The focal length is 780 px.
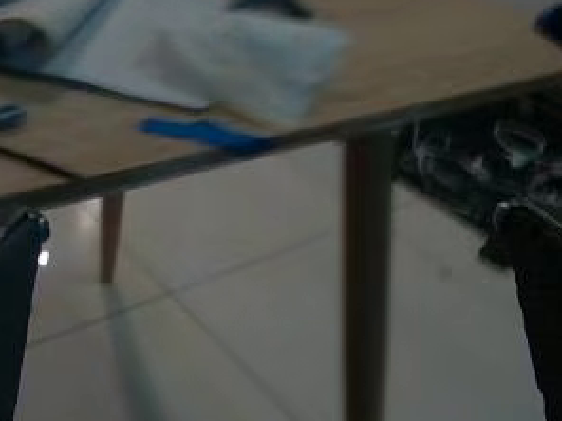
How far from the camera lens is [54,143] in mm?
355

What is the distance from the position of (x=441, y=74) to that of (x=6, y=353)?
1.549 ft

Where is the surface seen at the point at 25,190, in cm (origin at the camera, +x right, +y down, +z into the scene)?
(-10.7, -0.8, 32.2)

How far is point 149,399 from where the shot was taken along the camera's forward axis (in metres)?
1.15

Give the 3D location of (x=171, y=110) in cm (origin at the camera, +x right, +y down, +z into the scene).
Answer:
(-5.6, -5.2, 40.0)

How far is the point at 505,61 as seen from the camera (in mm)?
569

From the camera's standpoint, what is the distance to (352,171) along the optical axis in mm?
641

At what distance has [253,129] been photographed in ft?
1.33

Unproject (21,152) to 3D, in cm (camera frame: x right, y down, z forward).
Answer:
(-11.7, -2.6, 34.4)

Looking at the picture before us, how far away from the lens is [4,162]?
0.33 m

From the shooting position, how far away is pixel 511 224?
5.09 inches

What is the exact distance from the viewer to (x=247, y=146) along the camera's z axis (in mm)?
394

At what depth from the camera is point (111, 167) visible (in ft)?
1.15
